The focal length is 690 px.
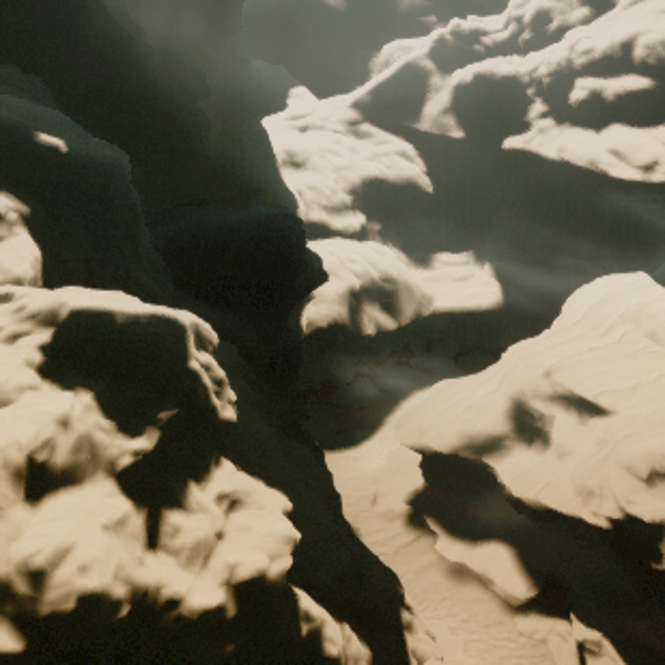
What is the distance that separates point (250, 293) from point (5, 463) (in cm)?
1600

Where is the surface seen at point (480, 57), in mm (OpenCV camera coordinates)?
(11986, -21916, 58774)

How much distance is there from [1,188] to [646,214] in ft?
130

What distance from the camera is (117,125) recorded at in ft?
91.2

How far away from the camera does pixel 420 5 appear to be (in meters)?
84.5

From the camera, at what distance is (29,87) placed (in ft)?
80.9

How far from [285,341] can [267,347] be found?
2.65 ft

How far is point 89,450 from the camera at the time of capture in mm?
11096

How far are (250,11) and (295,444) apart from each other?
212ft

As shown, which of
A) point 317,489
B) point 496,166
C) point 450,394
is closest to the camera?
point 317,489

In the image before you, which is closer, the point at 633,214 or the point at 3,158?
the point at 3,158

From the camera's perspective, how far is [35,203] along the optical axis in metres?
17.2

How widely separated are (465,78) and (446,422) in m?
35.8

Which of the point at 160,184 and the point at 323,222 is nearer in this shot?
the point at 160,184

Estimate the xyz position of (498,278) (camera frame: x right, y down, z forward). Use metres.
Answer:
(10.91, -3.30, 46.26)

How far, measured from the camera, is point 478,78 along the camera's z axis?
2097 inches

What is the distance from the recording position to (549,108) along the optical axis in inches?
1932

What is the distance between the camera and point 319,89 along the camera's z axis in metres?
75.1

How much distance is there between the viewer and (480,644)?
19.5 metres

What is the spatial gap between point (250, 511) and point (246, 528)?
1.65 feet

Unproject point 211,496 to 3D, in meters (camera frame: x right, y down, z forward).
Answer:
(-2.24, 3.07, 12.44)

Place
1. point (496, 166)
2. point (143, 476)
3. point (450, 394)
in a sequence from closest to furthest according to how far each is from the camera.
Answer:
1. point (143, 476)
2. point (450, 394)
3. point (496, 166)

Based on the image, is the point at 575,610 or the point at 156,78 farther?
the point at 156,78
